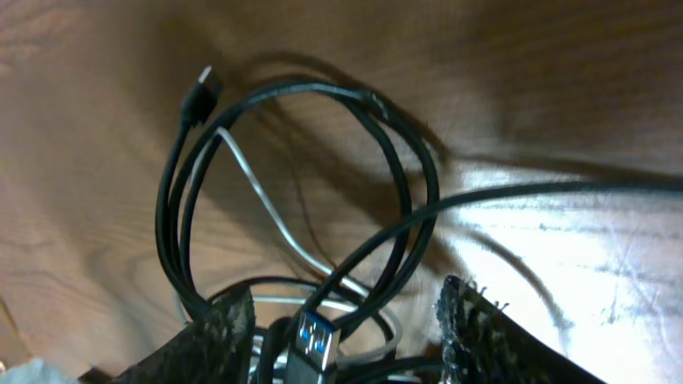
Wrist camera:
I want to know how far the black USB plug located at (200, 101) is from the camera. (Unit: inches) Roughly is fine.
Approximately 7in.
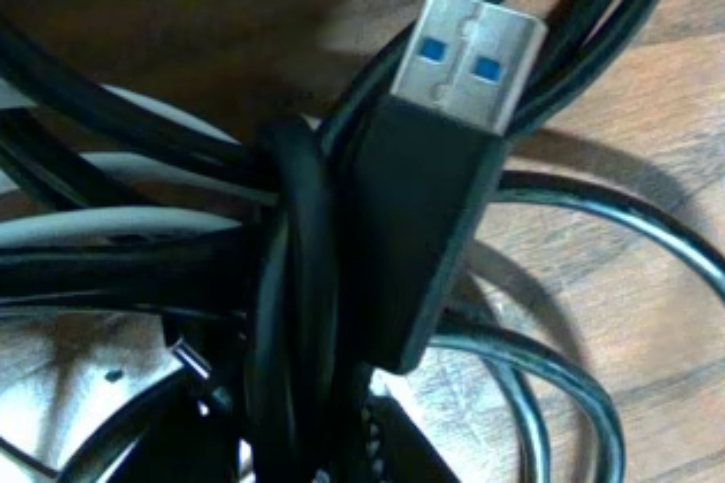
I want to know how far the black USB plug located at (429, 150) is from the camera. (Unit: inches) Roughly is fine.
Approximately 3in.
